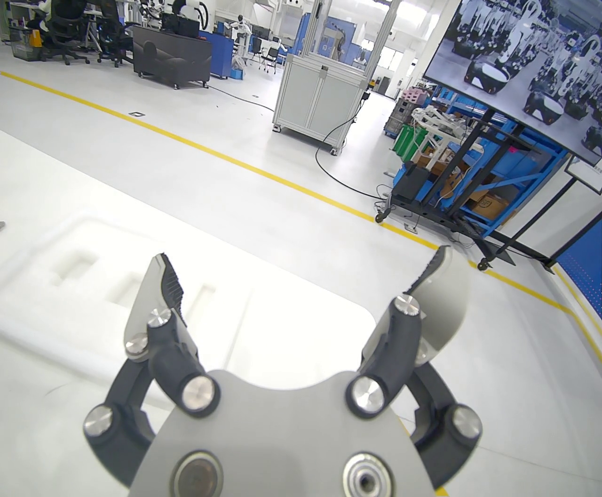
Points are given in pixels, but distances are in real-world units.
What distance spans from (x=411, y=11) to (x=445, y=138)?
5.431 meters

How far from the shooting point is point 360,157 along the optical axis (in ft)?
10.373

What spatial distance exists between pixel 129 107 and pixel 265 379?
312.9 centimetres

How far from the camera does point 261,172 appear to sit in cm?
202.2

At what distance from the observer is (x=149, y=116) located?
7.553ft

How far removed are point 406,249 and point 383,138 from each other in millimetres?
3701

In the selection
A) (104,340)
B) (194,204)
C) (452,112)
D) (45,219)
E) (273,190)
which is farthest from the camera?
(452,112)

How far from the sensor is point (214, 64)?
425.3 cm

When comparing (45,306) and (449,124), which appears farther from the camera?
(449,124)

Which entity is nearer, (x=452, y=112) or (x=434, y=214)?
(x=434, y=214)

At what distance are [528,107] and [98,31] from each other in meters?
6.084

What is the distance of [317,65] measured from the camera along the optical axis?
8.025 feet

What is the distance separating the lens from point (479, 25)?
47.52 inches

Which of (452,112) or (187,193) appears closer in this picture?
(187,193)

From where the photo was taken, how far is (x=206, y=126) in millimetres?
2474

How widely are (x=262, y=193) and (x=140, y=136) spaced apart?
4.014 feet

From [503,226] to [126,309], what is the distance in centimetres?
320.0

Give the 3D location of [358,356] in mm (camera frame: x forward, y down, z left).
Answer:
(345, 180, -104)

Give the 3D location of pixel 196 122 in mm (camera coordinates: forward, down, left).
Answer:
(2494, -1321, 1066)

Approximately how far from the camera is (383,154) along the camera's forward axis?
3669 mm

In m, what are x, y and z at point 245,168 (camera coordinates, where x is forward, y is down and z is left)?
(1.999, -0.636, 0.415)

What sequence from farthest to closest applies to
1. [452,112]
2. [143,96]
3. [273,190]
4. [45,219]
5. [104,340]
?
1. [452,112]
2. [143,96]
3. [273,190]
4. [45,219]
5. [104,340]

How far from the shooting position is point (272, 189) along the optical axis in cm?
185.8
